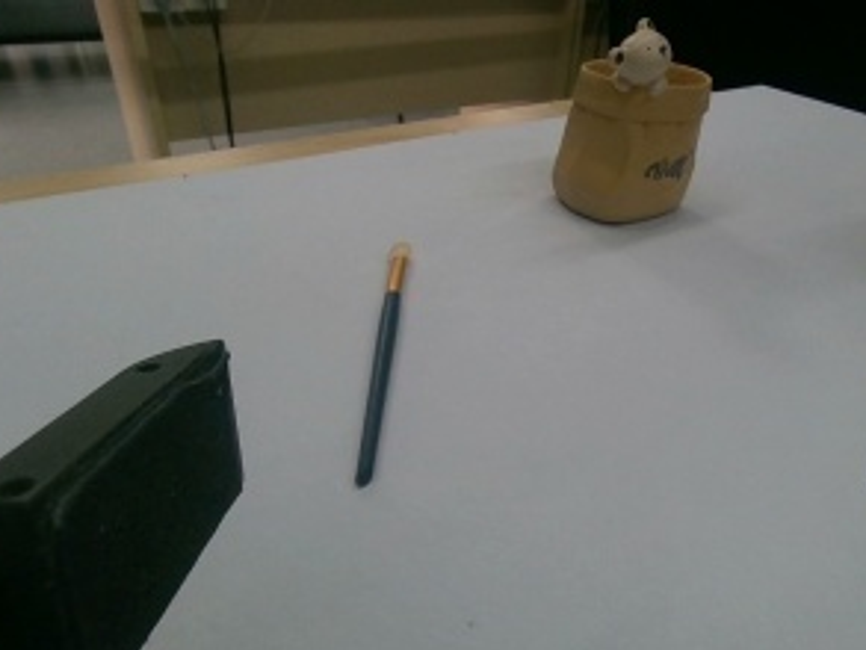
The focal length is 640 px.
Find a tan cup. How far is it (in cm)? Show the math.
Pixel: (628, 134)
Opposite edges: (573, 106), (695, 140)
Span in the image = sqrt((695 - 573)^2 + (140 - 106)^2) = 127 px
Real span ≈ 7.2 cm
Depth = focal length * real span / span in the image = 640 * 7.2 / 127 = 36.3 cm
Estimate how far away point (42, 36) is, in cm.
292.2
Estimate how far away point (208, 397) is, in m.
0.085
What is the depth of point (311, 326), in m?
0.272
